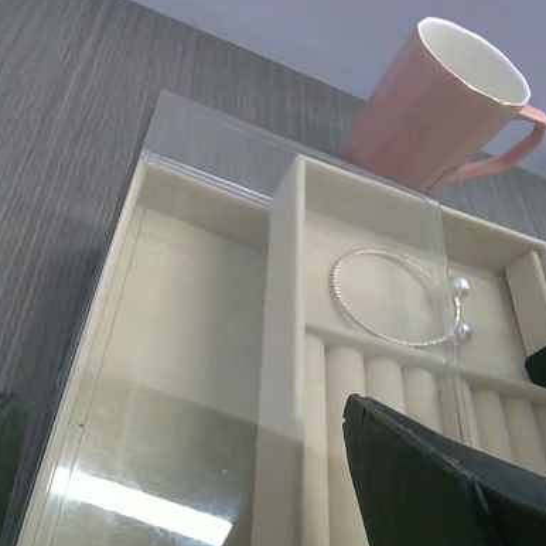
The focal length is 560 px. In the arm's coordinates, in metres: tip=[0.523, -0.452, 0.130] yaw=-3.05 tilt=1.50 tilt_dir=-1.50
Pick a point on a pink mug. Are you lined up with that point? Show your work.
Pink mug: at (450, 92)
Spot straight below the gripper: (109, 519)
Offset right in the image ≈ 0.161 m
Offset up in the image ≈ 0.229 m
Image right, in the arm's axes = (cos(yaw), sin(yaw)) = (cos(-3.05), sin(-3.05)) = (-0.996, -0.091)
Image up, in the arm's axes = (-sin(yaw), cos(yaw)) = (0.091, -0.996)
Move = offset right × image right + offset up × image up = 0.161 × (-0.996, -0.091) + 0.229 × (0.091, -0.996) = (-0.140, -0.243) m
Goal = tip + move = (0.523, -0.452) + (-0.140, -0.243) = (0.383, -0.695) m
Distance to move = √((-0.140)² + (-0.243)²) = 0.280 m
Lined up (within 0.02 m)? 0.280 ≥ 0.02, so no
